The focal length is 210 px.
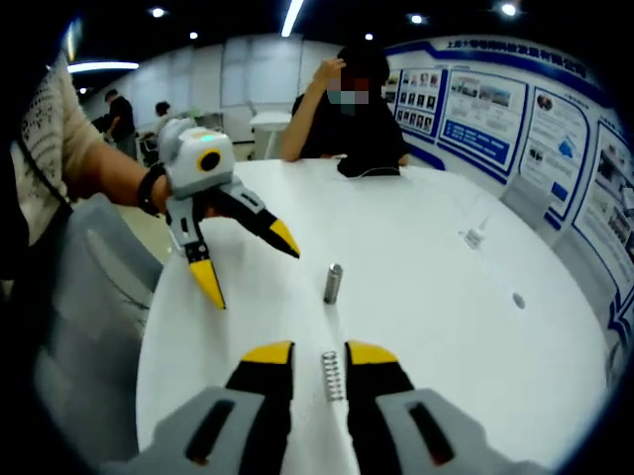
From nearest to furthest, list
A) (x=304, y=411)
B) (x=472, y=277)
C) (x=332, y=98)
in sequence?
(x=304, y=411) < (x=472, y=277) < (x=332, y=98)

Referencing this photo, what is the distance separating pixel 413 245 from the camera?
0.349 metres

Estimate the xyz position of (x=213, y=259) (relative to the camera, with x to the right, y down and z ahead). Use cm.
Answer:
(-15.8, 2.3, 27.9)

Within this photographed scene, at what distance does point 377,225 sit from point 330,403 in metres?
0.318

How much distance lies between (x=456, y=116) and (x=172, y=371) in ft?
9.488

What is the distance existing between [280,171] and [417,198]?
395mm

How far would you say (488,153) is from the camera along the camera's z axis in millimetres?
1468

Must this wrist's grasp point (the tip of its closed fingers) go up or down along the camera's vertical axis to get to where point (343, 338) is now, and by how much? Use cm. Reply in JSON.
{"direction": "down", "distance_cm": 3.9}

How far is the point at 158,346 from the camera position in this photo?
16.1 centimetres

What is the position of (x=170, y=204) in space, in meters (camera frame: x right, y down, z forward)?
(-0.159, -0.043, 0.178)

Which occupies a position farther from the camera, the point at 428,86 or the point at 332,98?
the point at 428,86

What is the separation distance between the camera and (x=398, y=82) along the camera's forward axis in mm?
2536

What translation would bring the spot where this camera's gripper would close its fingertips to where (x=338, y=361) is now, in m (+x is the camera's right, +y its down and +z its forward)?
(0.014, 0.056, 0.060)

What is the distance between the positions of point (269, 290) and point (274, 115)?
2828mm

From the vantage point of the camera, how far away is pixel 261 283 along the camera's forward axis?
257 mm

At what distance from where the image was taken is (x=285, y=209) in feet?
1.336

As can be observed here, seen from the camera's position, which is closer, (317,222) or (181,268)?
(181,268)

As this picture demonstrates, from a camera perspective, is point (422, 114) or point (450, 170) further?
point (422, 114)

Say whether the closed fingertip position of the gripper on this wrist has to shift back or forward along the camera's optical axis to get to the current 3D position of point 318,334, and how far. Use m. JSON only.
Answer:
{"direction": "forward", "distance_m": 0.083}

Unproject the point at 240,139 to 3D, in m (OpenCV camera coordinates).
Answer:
(-1.680, -2.212, 3.746)

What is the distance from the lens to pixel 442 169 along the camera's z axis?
2213 mm

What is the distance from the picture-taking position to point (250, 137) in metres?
3.765

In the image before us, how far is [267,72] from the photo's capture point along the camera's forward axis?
115.34 inches

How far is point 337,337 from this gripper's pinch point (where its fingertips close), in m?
0.092

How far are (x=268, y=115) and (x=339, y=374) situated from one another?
298.1 cm

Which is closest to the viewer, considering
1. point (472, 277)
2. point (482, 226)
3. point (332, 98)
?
point (472, 277)

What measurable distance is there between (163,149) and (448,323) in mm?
384
